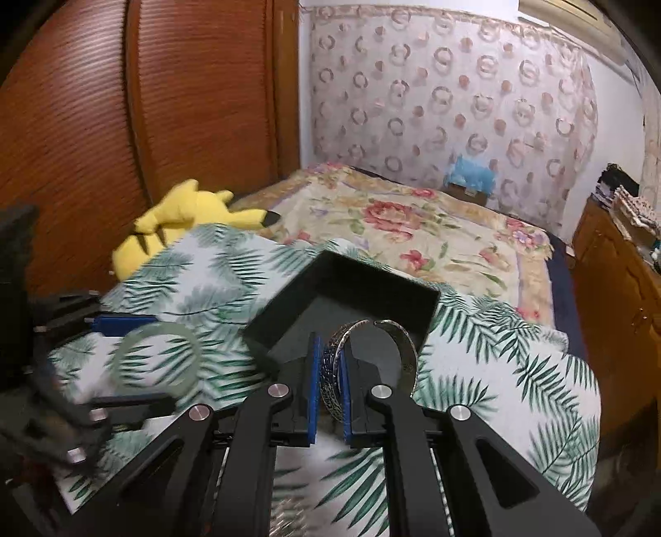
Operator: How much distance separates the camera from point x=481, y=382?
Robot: ~20.2 centimetres.
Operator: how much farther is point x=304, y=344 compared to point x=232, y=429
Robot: ~17.7 centimetres.
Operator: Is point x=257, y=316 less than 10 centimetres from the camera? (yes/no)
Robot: No.
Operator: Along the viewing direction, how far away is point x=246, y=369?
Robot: ~22.4 centimetres.
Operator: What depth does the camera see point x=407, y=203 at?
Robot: ~112.6 centimetres.
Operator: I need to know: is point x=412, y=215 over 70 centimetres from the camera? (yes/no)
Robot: Yes.
